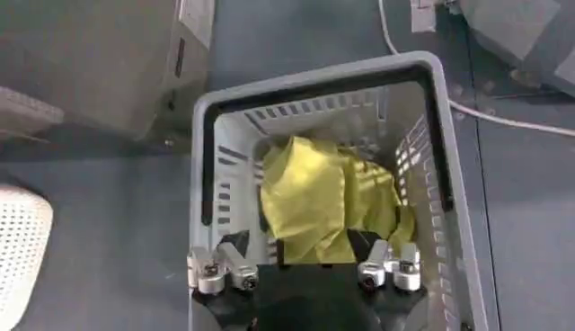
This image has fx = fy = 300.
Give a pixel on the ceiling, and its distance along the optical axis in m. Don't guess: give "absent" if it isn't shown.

absent

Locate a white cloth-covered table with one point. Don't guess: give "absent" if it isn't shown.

absent

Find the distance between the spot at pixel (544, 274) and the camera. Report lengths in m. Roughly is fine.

0.38 m

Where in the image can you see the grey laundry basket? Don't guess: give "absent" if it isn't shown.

(448, 181)

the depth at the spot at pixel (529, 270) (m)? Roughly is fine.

0.39 m

